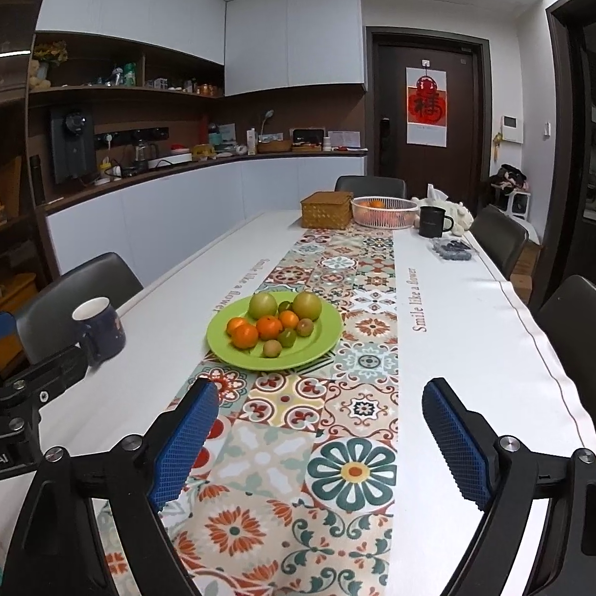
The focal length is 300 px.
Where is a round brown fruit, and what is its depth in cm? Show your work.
Position in the image: (306, 305)
Endpoints: (292, 304), (321, 307)
Apparent span = √((321 − 292)² + (307 − 304)²) = 29 px
Real span ≈ 4.8 cm
Distance = focal length × real span ÷ apparent span = 300 × 4.8 ÷ 29 = 49.7 cm
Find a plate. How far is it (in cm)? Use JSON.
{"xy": [328, 329], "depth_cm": 47.5}
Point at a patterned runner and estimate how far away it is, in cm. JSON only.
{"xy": [285, 504], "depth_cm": 23.9}
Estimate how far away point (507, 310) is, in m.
0.535
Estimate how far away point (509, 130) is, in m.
1.720
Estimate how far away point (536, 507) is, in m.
0.195
